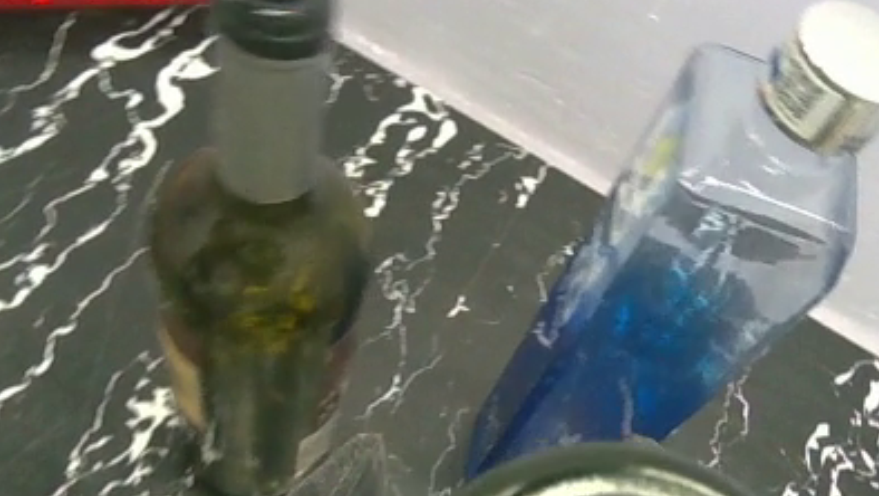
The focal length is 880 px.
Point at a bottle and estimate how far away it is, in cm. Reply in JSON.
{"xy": [257, 222], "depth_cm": 25.6}
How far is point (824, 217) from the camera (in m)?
0.232
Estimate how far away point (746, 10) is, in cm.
45.5
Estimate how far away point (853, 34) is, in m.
0.214
